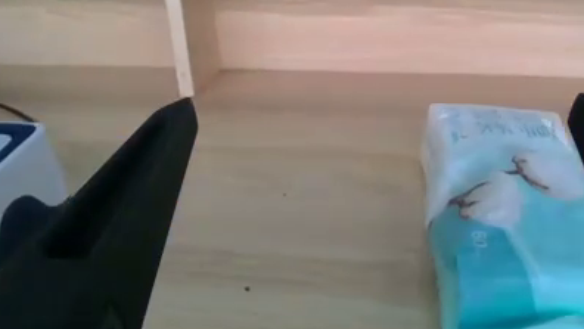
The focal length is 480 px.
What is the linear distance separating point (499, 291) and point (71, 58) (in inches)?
26.75

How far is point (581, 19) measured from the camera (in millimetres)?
528

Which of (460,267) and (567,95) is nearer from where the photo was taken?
(460,267)

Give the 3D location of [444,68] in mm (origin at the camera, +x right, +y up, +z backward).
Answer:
(200, 124, -602)

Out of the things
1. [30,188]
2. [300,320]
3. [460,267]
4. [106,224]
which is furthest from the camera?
[30,188]

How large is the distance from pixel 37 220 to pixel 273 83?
32.5 cm

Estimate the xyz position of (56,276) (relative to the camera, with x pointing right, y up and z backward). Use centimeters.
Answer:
(-3.4, -1.6, -7.6)

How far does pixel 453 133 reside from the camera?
1.113 feet

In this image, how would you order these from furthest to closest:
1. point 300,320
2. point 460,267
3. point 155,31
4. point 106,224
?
point 155,31 → point 300,320 → point 460,267 → point 106,224

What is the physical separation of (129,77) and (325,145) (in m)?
0.330

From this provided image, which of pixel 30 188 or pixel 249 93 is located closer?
pixel 30 188

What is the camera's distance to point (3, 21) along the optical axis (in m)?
0.715

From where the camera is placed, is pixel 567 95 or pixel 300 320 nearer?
pixel 300 320

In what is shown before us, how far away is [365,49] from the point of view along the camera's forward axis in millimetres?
614

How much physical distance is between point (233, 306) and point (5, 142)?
201 mm

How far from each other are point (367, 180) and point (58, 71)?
50.6 cm

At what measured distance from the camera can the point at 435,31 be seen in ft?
1.898

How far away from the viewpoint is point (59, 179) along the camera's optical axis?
393mm

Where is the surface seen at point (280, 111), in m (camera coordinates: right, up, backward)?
(-0.010, 0.059, -0.541)

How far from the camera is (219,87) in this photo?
614 mm

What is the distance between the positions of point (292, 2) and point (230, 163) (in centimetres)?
26.0

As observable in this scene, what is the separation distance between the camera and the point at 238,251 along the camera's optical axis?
344 millimetres

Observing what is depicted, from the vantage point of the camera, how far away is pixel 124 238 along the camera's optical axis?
86 mm
